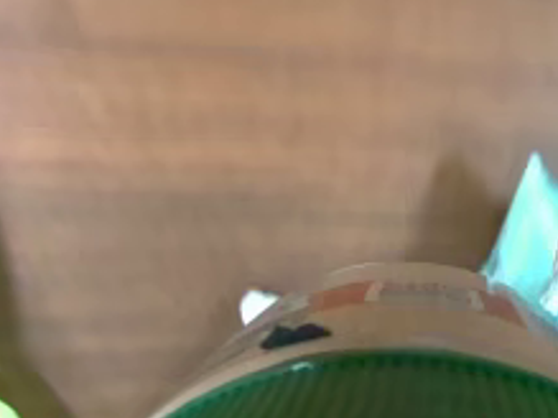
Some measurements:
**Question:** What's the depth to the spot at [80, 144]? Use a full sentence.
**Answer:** The spot at [80, 144] is at a depth of 33.6 cm.

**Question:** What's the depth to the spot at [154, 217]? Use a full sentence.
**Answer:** The spot at [154, 217] is at a depth of 34.2 cm.

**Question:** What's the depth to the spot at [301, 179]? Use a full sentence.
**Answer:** The spot at [301, 179] is at a depth of 35.3 cm.

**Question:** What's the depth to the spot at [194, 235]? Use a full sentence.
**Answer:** The spot at [194, 235] is at a depth of 34.6 cm.

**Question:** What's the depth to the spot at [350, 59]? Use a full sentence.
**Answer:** The spot at [350, 59] is at a depth of 35.4 cm.

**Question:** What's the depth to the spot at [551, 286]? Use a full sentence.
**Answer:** The spot at [551, 286] is at a depth of 35.1 cm.

